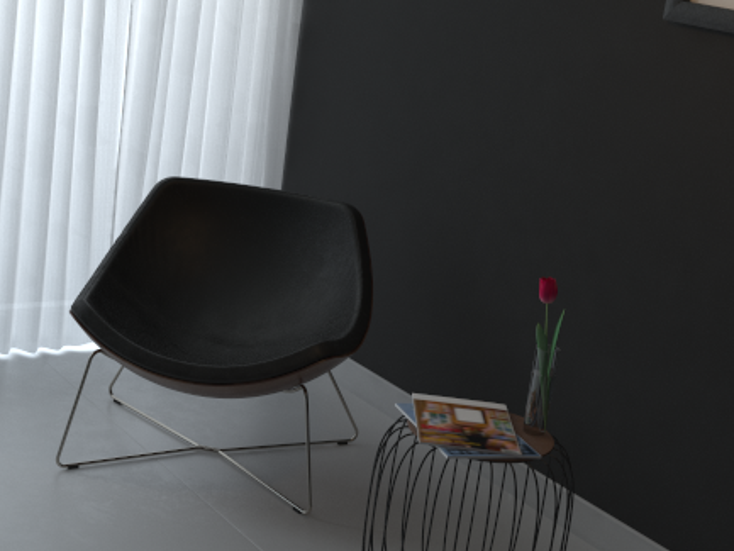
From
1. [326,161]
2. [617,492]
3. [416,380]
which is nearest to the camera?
[617,492]

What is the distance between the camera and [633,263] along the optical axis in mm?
3764

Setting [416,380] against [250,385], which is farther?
[416,380]

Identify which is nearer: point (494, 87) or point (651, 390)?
point (651, 390)

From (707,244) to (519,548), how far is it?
35.5 inches

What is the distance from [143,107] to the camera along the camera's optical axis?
185 inches

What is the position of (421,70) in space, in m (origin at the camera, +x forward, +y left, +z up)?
(4.43, -0.16, 0.60)

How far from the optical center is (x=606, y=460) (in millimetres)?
3873

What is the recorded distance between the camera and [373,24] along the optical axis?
15.1 feet

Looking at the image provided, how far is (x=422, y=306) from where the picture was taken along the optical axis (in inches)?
176

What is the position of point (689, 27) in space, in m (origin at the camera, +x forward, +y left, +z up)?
(3.58, -0.74, 0.58)

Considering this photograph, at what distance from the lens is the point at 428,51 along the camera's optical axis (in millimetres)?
4402

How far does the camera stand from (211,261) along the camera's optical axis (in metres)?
4.31

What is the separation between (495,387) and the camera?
422 cm

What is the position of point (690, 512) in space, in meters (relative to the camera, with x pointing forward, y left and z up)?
(3.65, -0.76, -0.56)

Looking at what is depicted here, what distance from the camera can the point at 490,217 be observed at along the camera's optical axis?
13.8 ft

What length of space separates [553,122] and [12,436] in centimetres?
169

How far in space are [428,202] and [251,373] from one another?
3.22 ft

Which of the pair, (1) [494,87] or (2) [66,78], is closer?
(1) [494,87]

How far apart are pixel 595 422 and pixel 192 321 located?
1139 millimetres

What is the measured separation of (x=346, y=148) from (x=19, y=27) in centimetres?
109

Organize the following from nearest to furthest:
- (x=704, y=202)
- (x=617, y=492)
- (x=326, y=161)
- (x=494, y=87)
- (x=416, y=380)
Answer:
1. (x=704, y=202)
2. (x=617, y=492)
3. (x=494, y=87)
4. (x=416, y=380)
5. (x=326, y=161)

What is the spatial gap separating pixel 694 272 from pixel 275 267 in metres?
1.24
